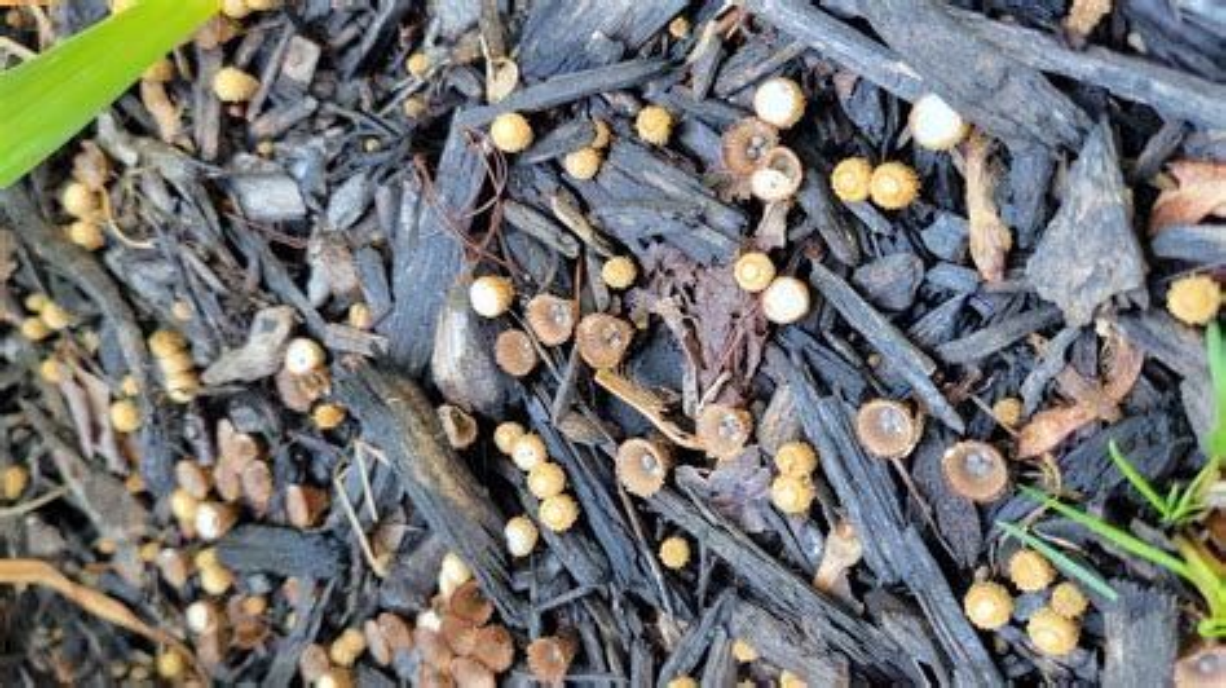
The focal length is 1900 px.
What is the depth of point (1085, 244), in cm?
19.5
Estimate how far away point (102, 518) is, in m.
0.266
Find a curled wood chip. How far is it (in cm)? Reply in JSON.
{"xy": [984, 210], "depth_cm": 20.3}
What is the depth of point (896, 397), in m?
0.212
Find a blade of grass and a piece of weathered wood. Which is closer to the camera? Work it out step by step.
Blade of grass: pixel (1113, 534), depth ≈ 19.8 cm
Piece of weathered wood: pixel (430, 474), depth ≈ 23.3 cm
Depths: 19.8 < 23.3
Closer: blade of grass
